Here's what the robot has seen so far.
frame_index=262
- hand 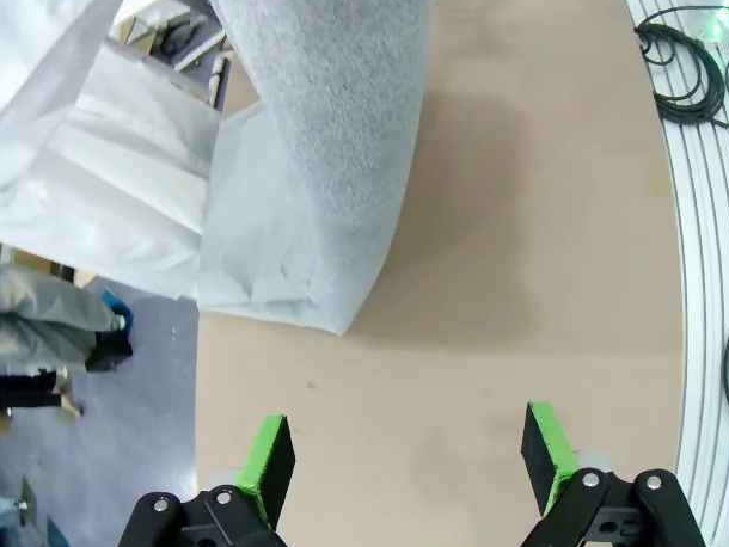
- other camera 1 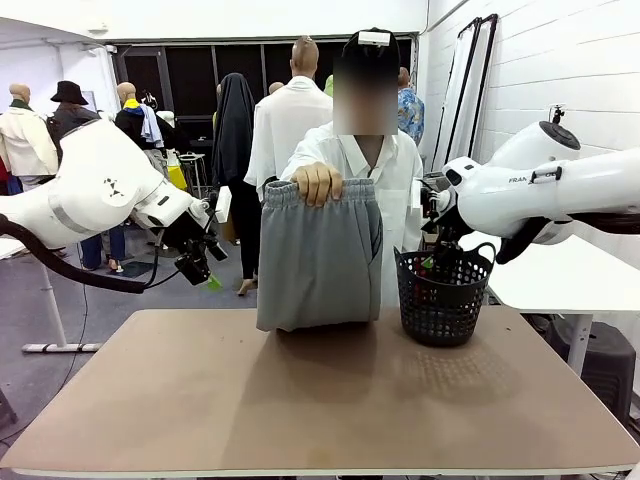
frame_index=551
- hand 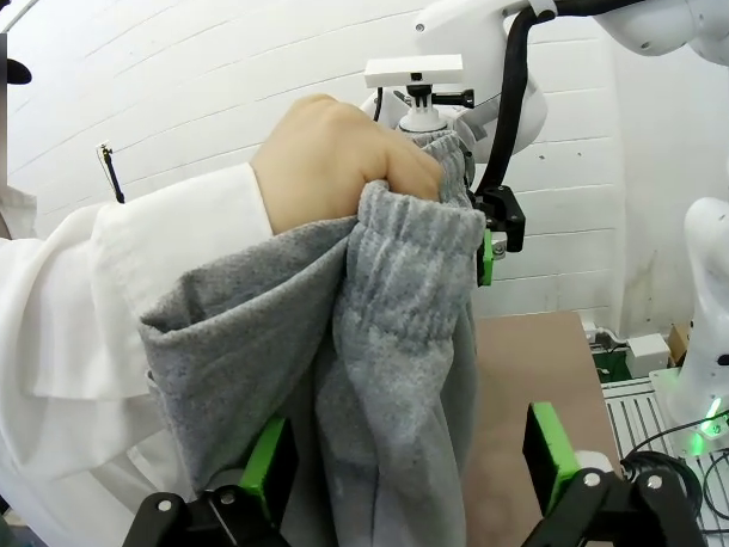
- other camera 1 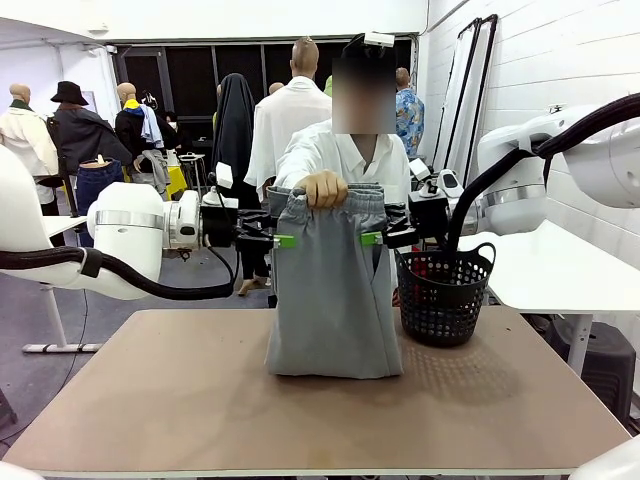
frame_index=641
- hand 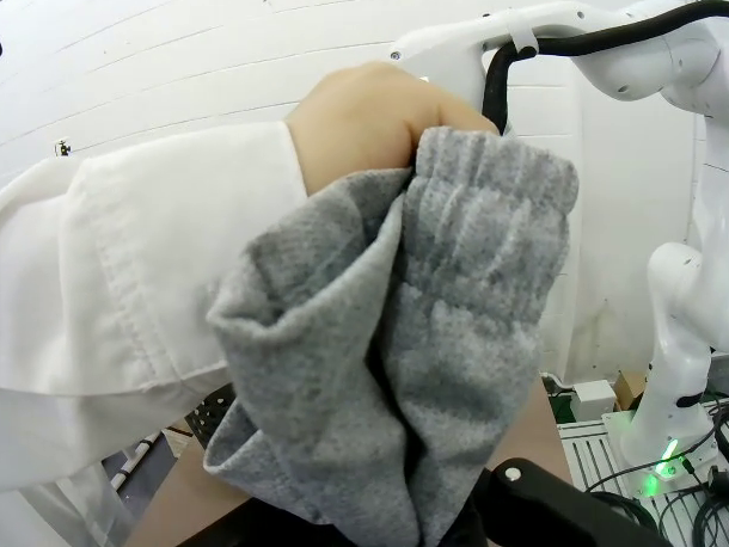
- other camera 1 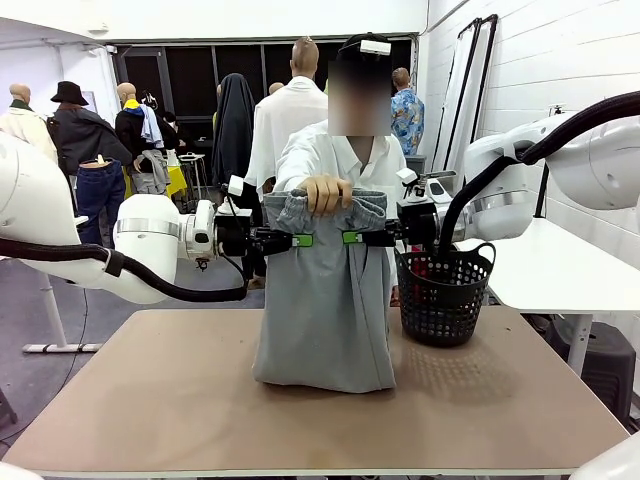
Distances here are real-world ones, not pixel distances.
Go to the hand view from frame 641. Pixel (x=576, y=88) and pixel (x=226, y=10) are one thousand four hundred thirty-seven millimetres apart.
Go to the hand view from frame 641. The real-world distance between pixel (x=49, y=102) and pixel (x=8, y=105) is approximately three hundred eighty-nine millimetres.
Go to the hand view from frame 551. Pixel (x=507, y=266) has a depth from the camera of one thousand seven hundred ninety-five millimetres.
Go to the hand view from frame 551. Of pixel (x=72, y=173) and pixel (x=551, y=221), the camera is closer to pixel (x=551, y=221).
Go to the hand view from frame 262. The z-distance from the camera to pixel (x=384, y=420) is four hundred forty-nine millimetres.
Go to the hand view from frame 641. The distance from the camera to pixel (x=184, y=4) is one thousand four hundred ninety-seven millimetres.
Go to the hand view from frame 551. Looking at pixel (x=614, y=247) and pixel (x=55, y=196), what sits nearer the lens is pixel (x=614, y=247).
